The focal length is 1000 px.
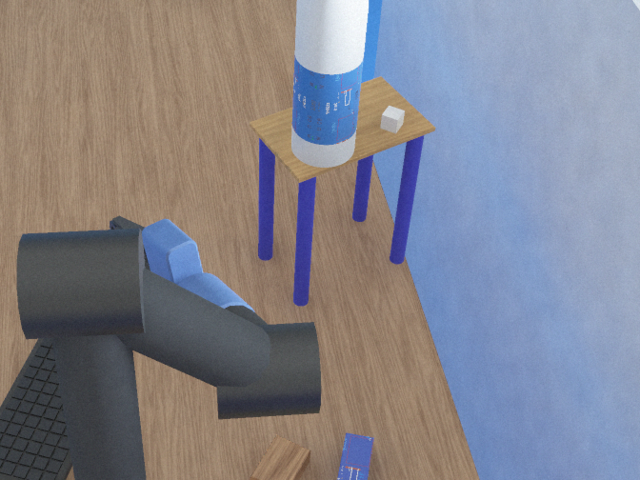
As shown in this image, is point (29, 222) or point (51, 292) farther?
point (29, 222)

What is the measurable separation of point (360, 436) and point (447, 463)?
13.1cm

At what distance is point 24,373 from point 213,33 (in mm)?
906

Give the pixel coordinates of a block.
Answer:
(392, 119)

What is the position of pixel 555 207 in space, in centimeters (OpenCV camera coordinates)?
(35.5, -5.0, 153.0)

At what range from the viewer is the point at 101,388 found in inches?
32.94

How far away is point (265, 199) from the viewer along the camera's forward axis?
1518 mm

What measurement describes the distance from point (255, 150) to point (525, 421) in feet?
2.196

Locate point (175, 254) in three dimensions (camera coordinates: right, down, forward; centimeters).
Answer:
(-14.6, 1.5, 100.9)

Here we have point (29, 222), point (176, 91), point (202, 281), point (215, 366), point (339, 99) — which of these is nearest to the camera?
point (215, 366)

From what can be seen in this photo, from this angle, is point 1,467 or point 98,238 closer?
point 98,238

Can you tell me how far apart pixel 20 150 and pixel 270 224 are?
1.710 ft

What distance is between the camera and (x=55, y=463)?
4.322 feet

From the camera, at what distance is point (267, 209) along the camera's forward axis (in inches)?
60.34

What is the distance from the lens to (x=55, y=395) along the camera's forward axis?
1393 mm

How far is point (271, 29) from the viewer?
207.2cm

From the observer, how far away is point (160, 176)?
1.742 m

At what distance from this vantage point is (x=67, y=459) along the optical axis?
1.326 meters
